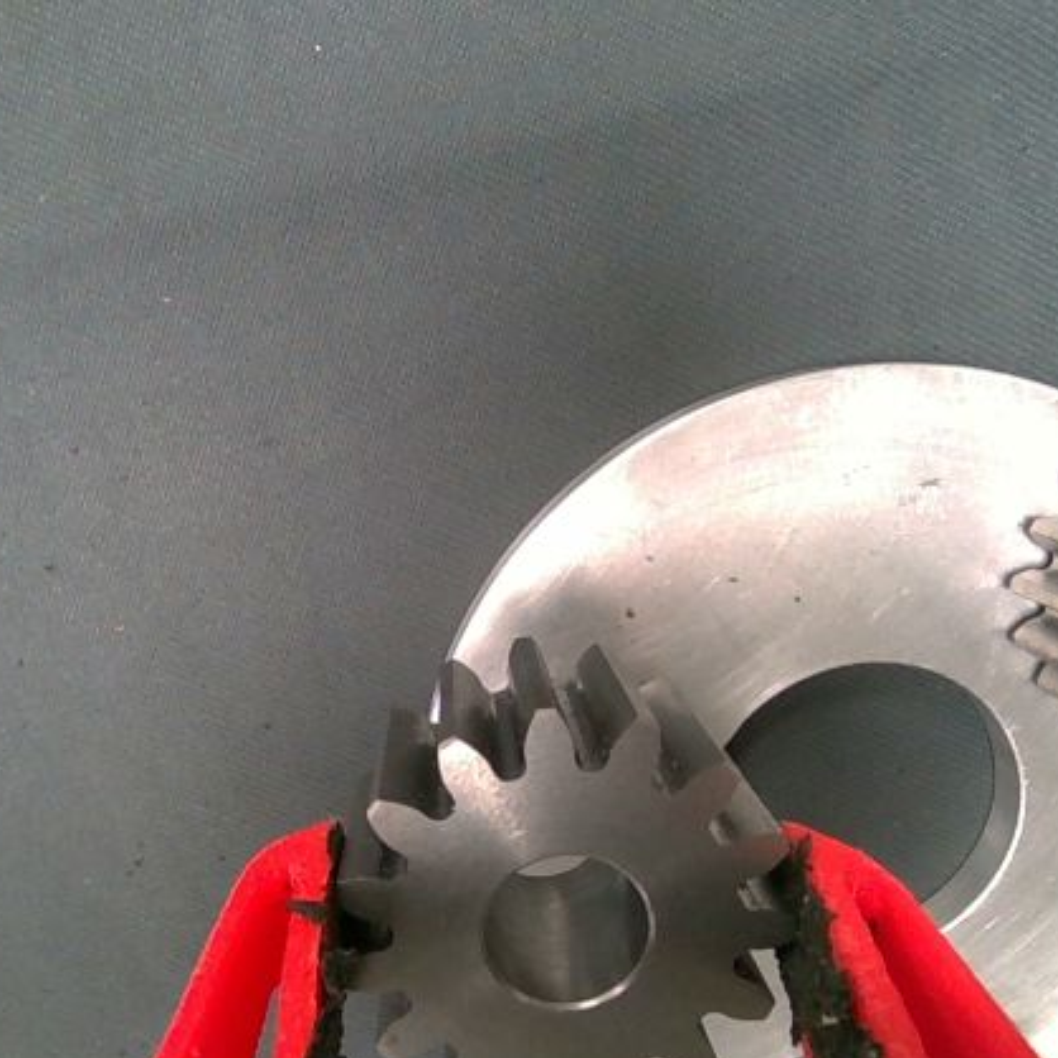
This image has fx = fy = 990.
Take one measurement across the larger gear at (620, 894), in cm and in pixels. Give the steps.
Real size ≈ 3.8 cm
Endpoints: (374, 828), (784, 938)
Size in pixels = √((784 − 374)² + (938 − 828)²) = 424 px
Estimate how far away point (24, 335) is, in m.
0.14
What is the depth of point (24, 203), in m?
0.14
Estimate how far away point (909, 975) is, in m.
0.08
